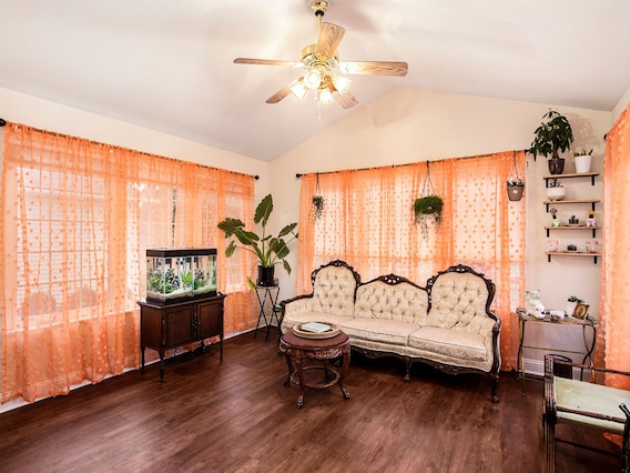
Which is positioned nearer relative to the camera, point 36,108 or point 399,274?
point 36,108

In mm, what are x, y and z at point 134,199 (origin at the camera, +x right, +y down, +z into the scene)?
(-2049, -422, 3923)

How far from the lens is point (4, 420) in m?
2.87

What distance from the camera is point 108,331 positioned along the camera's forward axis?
3.70 m

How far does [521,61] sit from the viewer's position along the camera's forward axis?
113 inches

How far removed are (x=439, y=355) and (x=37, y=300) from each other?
387cm

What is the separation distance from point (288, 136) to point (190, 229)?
2.01m

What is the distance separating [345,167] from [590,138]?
2.90 m

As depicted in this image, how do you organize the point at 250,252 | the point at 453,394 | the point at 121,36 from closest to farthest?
the point at 121,36 → the point at 453,394 → the point at 250,252

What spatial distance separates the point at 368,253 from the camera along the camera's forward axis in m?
4.82

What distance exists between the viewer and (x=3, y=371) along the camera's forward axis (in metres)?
2.98

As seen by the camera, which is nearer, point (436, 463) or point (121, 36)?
point (436, 463)

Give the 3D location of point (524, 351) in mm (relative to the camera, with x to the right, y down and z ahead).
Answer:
(2375, 1304, 3824)

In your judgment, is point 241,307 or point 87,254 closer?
point 87,254

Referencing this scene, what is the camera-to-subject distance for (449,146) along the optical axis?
4.28 meters

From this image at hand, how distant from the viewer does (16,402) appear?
3077 millimetres

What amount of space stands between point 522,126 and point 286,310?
11.7 feet

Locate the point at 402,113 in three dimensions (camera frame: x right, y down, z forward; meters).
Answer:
(1.18, -1.66, 4.61)

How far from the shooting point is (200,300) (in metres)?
4.03

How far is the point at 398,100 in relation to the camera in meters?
4.63

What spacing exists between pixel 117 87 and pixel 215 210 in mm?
1936

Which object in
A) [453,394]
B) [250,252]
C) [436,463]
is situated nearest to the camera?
[436,463]

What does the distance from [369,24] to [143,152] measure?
112 inches
